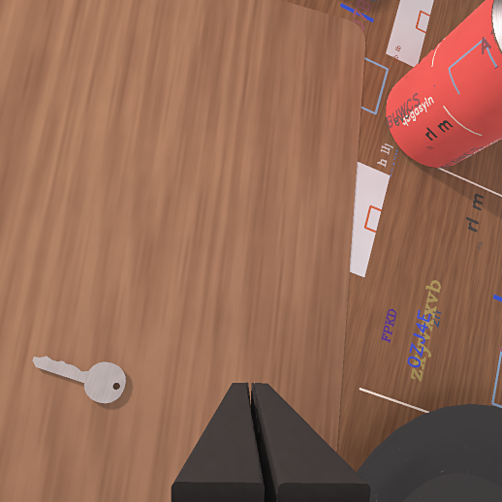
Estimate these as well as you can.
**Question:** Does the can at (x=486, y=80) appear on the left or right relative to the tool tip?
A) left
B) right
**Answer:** B

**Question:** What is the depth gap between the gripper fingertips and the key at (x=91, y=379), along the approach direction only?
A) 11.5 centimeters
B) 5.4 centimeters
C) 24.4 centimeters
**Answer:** A

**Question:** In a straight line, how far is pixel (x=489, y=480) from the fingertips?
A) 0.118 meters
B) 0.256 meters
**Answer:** B

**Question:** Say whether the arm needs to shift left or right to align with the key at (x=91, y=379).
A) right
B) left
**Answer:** B

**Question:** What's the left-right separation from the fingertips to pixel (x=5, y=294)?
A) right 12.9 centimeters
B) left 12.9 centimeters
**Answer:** B

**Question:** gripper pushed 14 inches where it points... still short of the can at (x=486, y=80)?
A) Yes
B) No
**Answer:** B

